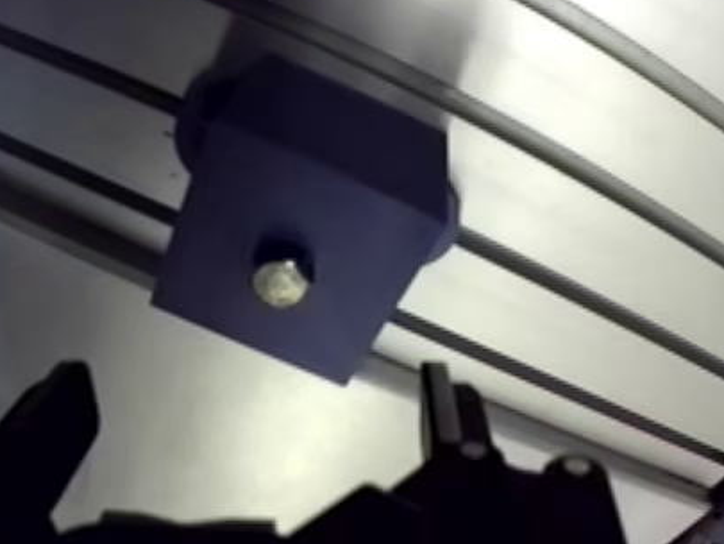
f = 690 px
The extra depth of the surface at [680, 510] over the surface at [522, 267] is 0.05 m.
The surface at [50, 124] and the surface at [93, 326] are 0.10 m apart.
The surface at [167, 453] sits 0.36 m from the camera.
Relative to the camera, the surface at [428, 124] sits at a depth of 0.25 m.
